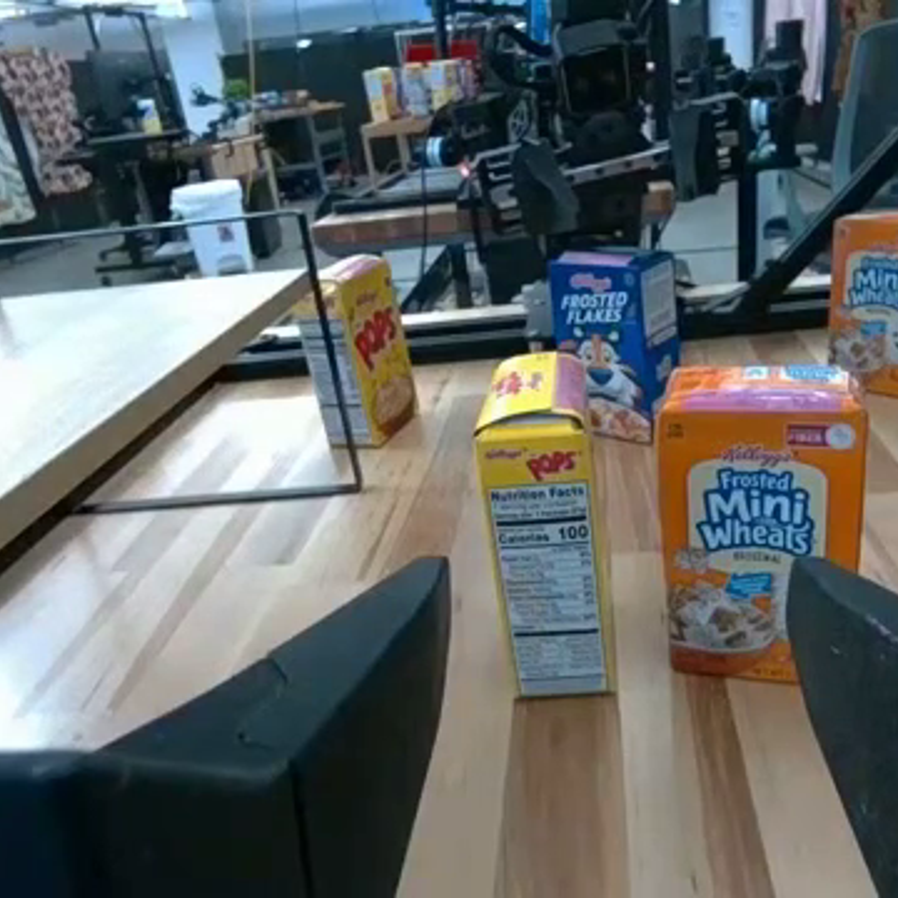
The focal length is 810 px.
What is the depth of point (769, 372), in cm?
30.3
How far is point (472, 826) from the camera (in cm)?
28.3
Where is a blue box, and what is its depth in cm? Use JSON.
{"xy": [614, 313], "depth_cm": 52.1}
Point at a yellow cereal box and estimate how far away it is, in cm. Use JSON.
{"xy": [532, 435], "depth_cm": 28.6}
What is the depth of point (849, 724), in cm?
8.9
